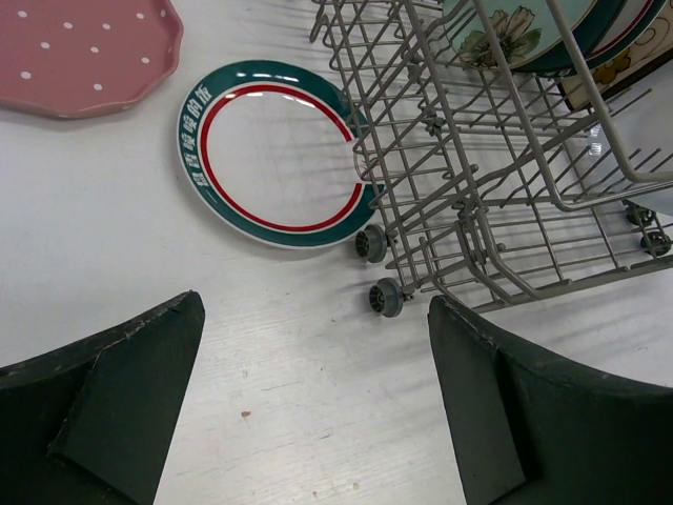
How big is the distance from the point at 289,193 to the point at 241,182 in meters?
0.045

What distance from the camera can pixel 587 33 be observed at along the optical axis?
42.4 centimetres

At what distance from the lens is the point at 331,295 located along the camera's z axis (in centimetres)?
37.3

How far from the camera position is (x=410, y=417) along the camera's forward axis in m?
0.364

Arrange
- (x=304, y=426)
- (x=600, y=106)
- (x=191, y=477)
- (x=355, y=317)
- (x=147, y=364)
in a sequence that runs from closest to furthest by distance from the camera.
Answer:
(x=147, y=364) < (x=600, y=106) < (x=191, y=477) < (x=304, y=426) < (x=355, y=317)

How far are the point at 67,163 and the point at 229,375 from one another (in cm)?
20.8

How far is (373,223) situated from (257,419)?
207 mm

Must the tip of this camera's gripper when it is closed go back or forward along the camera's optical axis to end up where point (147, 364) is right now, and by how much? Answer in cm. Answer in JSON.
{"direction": "back", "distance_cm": 4.2}

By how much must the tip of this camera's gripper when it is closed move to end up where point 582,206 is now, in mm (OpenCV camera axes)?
(147, -45, 80)

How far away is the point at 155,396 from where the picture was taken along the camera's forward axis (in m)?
0.112

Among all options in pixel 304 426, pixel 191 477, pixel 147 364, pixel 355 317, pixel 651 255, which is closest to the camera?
pixel 147 364

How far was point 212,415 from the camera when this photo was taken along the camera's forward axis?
0.303 m

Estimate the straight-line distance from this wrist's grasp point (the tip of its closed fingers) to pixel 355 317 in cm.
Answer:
23.1

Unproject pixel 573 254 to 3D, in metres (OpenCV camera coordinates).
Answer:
(0.314, -0.003, 0.524)

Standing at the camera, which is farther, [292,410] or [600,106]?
[292,410]

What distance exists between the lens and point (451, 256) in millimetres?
430

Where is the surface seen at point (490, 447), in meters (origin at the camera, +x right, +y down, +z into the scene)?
(0.036, 0.043, 0.092)

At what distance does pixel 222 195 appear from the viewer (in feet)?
1.154

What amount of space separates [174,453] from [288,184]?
0.239m

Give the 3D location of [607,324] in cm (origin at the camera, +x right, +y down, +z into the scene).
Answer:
(34.6, 8.4, 50.8)

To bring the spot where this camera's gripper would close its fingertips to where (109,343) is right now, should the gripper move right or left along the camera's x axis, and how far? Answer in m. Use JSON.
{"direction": "left", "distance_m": 0.046}

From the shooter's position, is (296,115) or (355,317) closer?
(355,317)

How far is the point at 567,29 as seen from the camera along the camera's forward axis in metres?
0.206

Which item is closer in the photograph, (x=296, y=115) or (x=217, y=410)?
(x=217, y=410)

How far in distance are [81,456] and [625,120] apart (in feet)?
2.181

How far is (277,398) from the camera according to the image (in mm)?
325

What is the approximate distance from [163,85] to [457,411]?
377 mm
